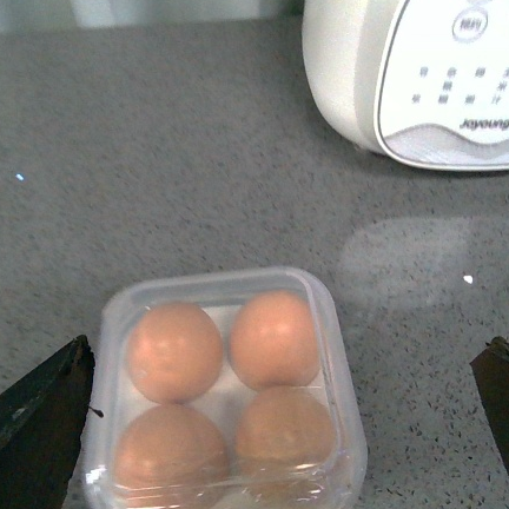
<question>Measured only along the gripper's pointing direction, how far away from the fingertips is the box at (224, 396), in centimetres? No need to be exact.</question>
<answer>5</answer>
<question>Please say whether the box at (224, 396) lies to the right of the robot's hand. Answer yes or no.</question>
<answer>no</answer>
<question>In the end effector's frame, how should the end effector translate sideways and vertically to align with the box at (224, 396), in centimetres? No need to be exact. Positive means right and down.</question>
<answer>-2, 7</answer>
